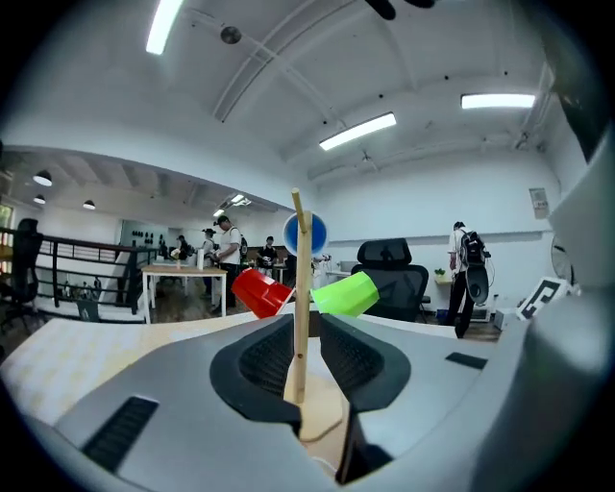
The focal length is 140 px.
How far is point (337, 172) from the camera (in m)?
3.58
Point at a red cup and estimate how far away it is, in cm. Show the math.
Location: (257, 291)
Opposite edges: (250, 310), (268, 277)
Apparent size = √((268 − 250)² + (310 − 277)²) = 38 px
True size ≈ 5.3 cm
Depth = focal length × true size / apparent size = 140 × 5.3 / 38 = 19.5 cm
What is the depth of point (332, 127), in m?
2.48
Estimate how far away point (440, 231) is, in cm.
231.6
